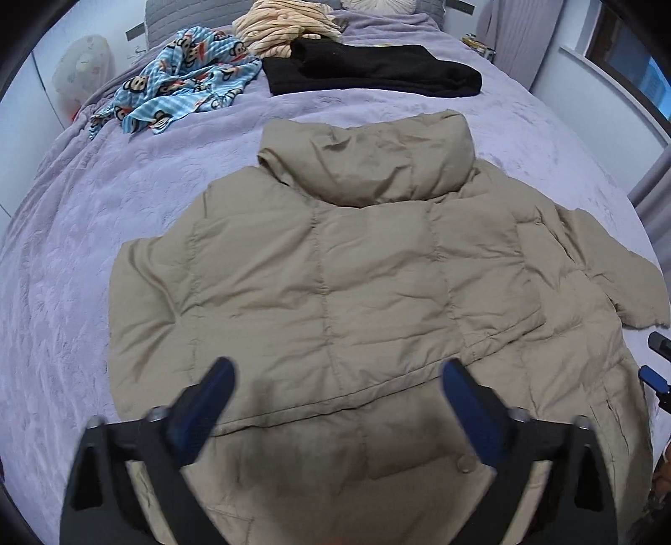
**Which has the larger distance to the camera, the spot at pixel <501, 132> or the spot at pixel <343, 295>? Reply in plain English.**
Measured from the camera, the farther of the spot at pixel <501, 132> and the spot at pixel <343, 295> is the spot at pixel <501, 132>.

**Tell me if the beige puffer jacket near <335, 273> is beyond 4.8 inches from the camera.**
yep

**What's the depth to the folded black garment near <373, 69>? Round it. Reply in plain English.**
The distance between the lens and the folded black garment near <373, 69> is 15 inches.

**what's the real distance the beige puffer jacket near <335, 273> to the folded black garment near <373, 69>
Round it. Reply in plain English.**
Going straight from the beige puffer jacket near <335, 273> to the folded black garment near <373, 69> covers 19 inches.

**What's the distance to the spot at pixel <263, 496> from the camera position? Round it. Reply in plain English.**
The camera depth at the spot at pixel <263, 496> is 5 inches.

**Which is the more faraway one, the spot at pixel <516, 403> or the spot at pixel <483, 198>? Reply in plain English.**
Of the spot at pixel <516, 403> and the spot at pixel <483, 198>, the one with the larger depth is the spot at pixel <483, 198>.

